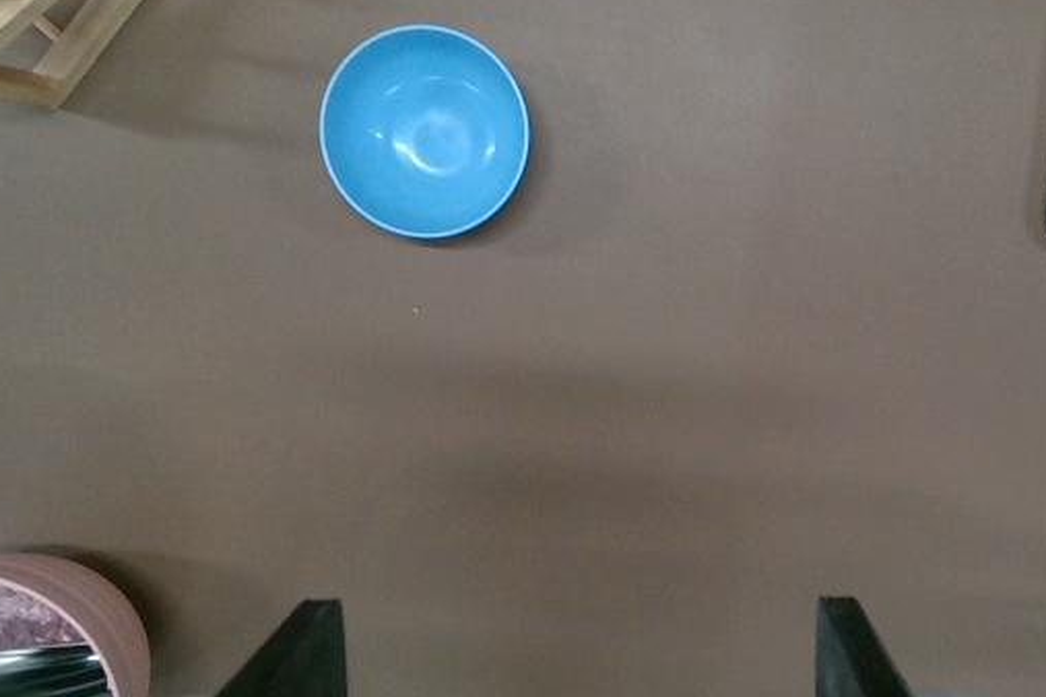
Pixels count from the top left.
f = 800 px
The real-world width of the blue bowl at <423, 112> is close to 5.3 inches.
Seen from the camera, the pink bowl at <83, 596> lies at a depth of 21.0 inches.
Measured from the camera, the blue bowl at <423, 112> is 21.5 inches away.
